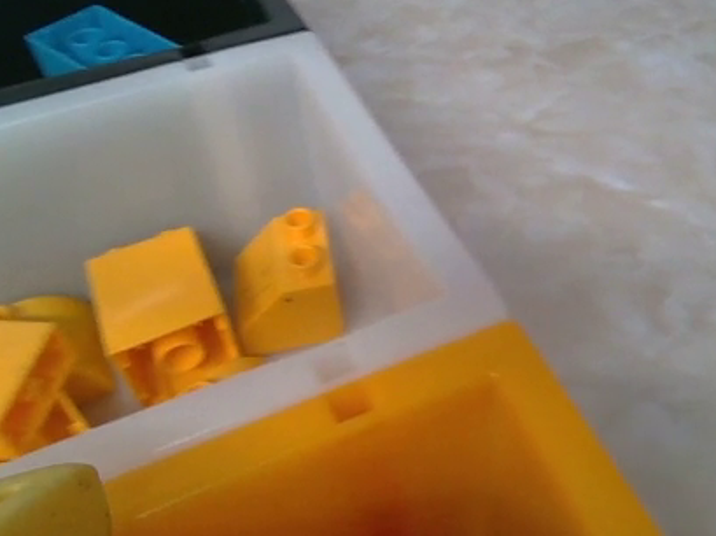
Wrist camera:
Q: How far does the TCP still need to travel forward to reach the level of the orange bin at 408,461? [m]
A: 0.028 m.
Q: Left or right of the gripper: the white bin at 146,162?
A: Left.
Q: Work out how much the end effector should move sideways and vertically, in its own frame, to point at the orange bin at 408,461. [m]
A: 0.007 m to the left / 0.020 m down.
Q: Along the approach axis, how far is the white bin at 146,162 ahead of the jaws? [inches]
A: 4.7 in.
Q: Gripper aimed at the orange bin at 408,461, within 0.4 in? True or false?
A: False.
